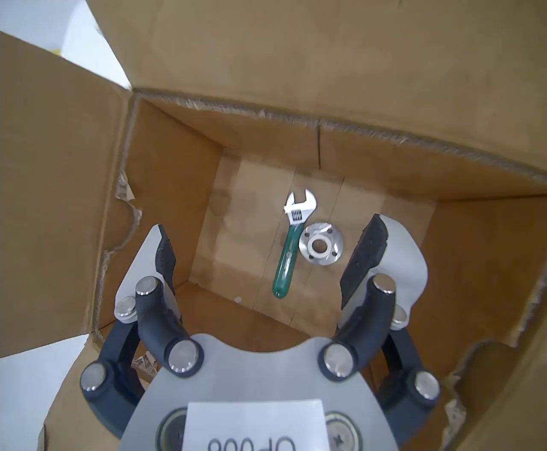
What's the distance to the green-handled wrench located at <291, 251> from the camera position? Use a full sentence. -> The green-handled wrench located at <291, 251> appears at a camera distance of 27.5cm.
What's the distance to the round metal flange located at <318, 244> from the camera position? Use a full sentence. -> The round metal flange located at <318, 244> appears at a camera distance of 26.5cm.
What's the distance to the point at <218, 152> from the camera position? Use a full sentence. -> The point at <218, 152> appears at a camera distance of 28.9cm.
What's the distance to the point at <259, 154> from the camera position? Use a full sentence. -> The point at <259, 154> appears at a camera distance of 27.8cm.
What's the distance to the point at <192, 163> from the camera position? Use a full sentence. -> The point at <192, 163> appears at a camera distance of 24.6cm.
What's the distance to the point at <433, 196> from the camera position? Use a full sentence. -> The point at <433, 196> appears at a camera distance of 21.9cm.
